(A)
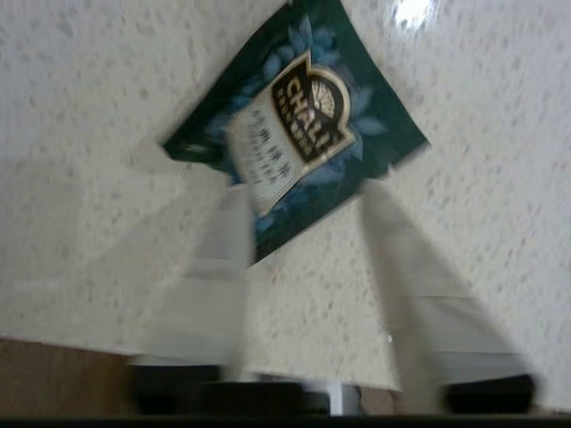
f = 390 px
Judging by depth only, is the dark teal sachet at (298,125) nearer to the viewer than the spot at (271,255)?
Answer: Yes
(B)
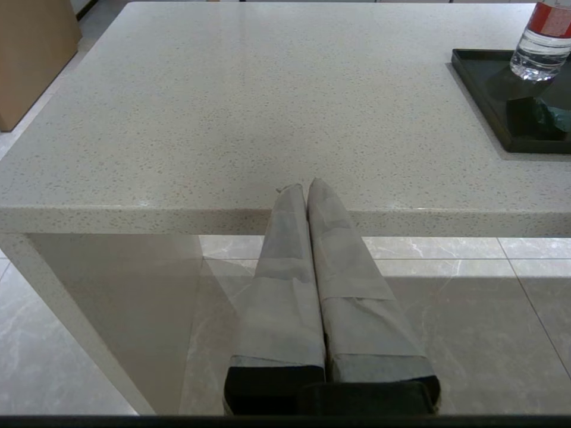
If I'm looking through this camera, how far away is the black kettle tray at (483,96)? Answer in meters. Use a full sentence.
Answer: The range from the camera to the black kettle tray at (483,96) is 0.509 m.
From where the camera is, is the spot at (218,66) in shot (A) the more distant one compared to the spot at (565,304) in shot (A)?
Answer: No
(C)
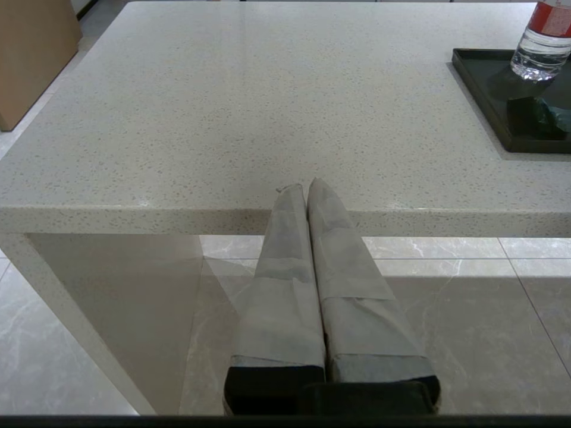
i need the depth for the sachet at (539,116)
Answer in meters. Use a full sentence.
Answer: Relative to the camera, the sachet at (539,116) sits at a depth of 0.467 m.
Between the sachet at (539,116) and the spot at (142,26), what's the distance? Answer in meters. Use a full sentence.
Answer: The sachet at (539,116) and the spot at (142,26) sit about 0.641 m from each other.
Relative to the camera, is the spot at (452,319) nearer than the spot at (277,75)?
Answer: No
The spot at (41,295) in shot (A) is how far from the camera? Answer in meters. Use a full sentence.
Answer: The spot at (41,295) in shot (A) has a depth from the camera of 0.158 m.
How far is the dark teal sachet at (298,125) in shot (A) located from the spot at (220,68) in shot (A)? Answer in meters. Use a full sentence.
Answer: From the dark teal sachet at (298,125) in shot (A) to the spot at (220,68) in shot (A) it is 0.038 m.
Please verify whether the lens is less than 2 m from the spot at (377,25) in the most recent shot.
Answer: Yes
